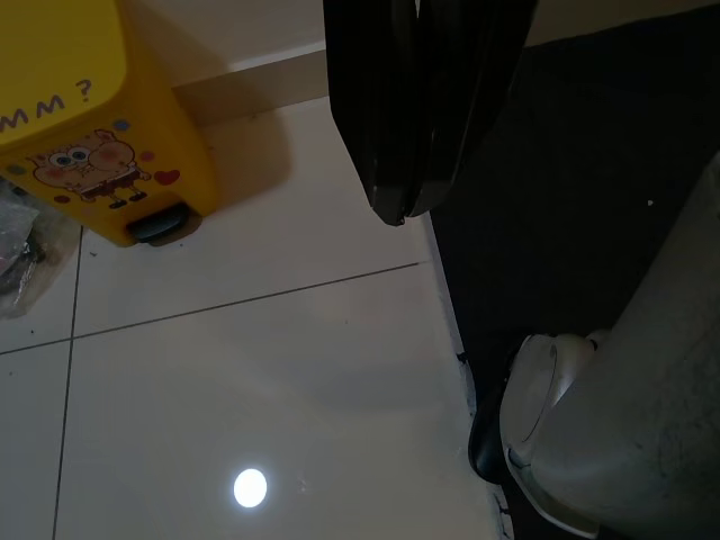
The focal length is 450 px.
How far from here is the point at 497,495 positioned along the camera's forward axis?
522 mm

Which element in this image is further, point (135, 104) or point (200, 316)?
point (200, 316)

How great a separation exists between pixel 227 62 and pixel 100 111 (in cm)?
28.4

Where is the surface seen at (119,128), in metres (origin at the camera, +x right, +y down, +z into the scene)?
(-0.253, -0.157, 0.465)

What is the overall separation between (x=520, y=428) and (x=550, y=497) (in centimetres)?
4.6

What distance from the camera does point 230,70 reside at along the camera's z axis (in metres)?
0.668

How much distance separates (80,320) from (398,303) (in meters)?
0.460

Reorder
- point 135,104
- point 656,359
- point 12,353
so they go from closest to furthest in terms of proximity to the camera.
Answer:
1. point 656,359
2. point 135,104
3. point 12,353

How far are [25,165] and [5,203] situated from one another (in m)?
0.200

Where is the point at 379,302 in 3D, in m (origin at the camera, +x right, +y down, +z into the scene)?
(0.027, 0.034, 0.620)

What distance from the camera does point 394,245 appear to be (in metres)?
0.645

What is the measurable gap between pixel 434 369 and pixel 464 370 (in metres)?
0.037

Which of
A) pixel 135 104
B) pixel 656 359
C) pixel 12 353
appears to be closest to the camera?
pixel 656 359

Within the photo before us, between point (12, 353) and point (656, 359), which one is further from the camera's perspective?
point (12, 353)

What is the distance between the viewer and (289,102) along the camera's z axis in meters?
0.755

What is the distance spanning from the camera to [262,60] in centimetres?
66.8

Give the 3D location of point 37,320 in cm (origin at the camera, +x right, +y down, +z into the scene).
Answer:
(-47.2, 6.2, 64.6)

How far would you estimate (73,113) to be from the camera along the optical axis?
1.400ft

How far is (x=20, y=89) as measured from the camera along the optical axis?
1.450 feet

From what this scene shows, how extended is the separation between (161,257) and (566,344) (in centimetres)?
58.0

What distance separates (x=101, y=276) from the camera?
0.662 m

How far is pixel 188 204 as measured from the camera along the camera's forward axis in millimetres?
652

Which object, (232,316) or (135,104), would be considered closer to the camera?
(135,104)
